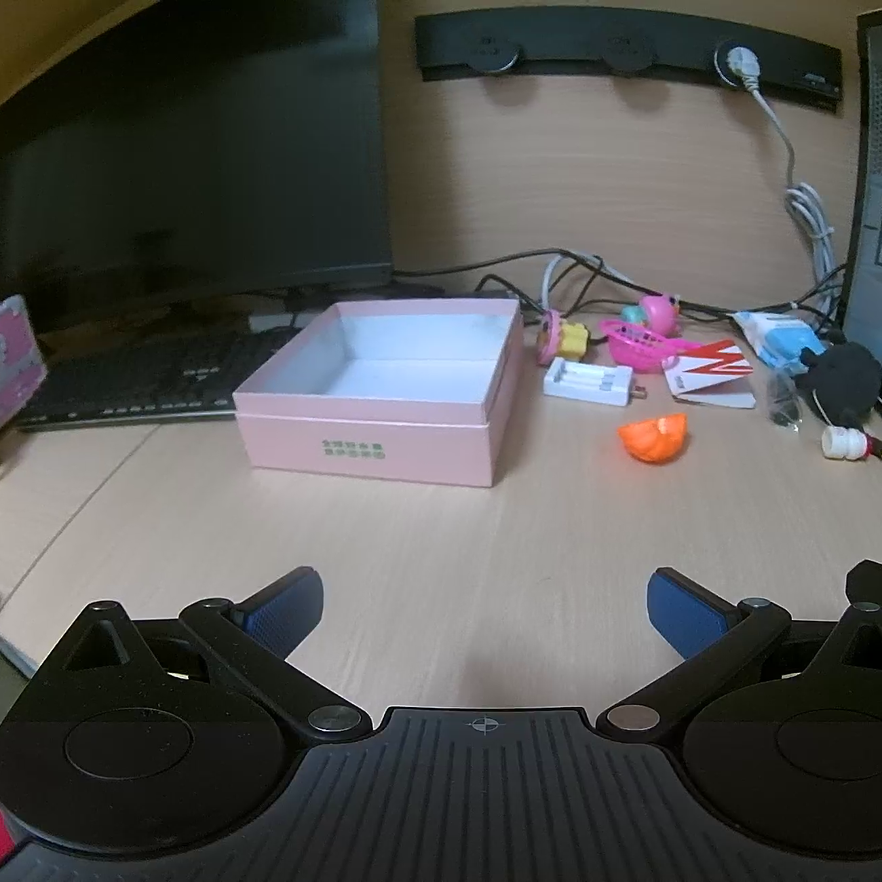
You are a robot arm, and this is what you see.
Which way, left or right in the camera's view, would the monitor at pixel 204,151 move if kicked on the side turned toward the orange toy at pixel 653,439?
[A] right
[B] left

B

Would a leftward swipe starting at the orange toy at pixel 653,439, as seen by the camera, head toward the monitor at pixel 204,151?
[A] no
[B] yes

B

Which side of the image, right or left, is farther from the black keyboard at pixel 178,378?
[A] left
[B] right

B

Suppose the image were accidentally flipped left-to-right. On which side of centre would the black keyboard at pixel 178,378 then be, left or right?
[A] left
[B] right

B

If y grows downward from the top of the photo, does the monitor at pixel 204,151 have a smaller y than the orange toy at pixel 653,439?
[A] yes
[B] no

A

